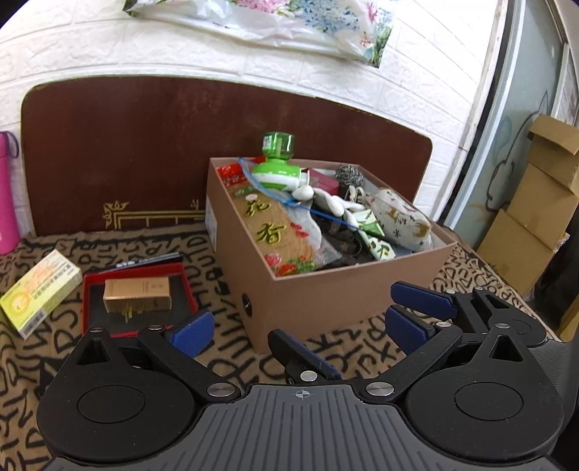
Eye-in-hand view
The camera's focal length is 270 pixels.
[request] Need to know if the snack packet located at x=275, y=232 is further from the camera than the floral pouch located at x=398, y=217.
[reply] No
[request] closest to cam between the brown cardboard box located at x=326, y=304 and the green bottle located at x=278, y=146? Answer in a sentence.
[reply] Of the brown cardboard box located at x=326, y=304 and the green bottle located at x=278, y=146, the one in front from the camera's view is the brown cardboard box.
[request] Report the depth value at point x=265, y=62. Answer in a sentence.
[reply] The range from the camera to point x=265, y=62 is 37 centimeters.
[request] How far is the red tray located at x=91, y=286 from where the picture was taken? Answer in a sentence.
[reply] Measured from the camera, the red tray located at x=91, y=286 is 26 centimeters away.
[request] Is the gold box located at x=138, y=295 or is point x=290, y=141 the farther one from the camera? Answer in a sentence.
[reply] Between the gold box located at x=138, y=295 and point x=290, y=141, the object deeper in the scene is point x=290, y=141.
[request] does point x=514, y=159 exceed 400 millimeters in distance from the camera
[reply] Yes
